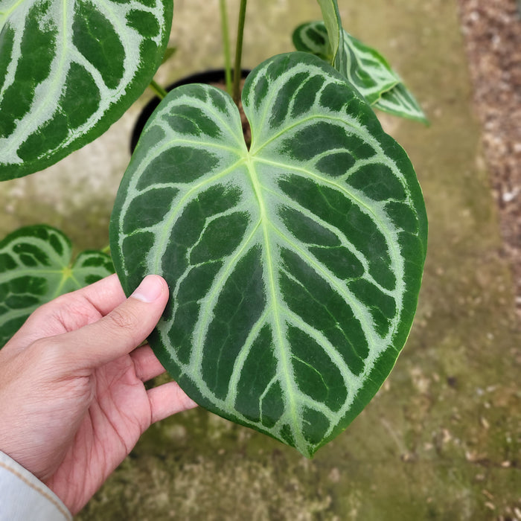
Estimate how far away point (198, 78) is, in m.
0.48
